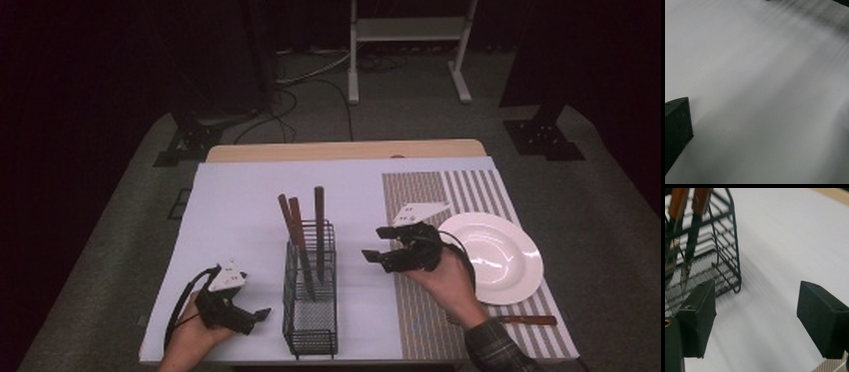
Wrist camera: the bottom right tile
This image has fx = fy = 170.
Is it the point at [772, 344] or the utensil handles at pixel [678, 203] that's closer to the camera? Use a full sentence.
=> Comparing how far the point at [772, 344] and the utensil handles at pixel [678, 203] are from the camera, the nearer is the utensil handles at pixel [678, 203].
Is it the point at [810, 341] or the point at [772, 224] that's closer to the camera? Use a full sentence.
=> Comparing how far the point at [810, 341] and the point at [772, 224] are from the camera, the nearer is the point at [810, 341].
Is it the point at [784, 267] or the point at [705, 288] that's closer to the camera? Use a full sentence.
=> Comparing how far the point at [784, 267] and the point at [705, 288] are from the camera, the nearer is the point at [705, 288].
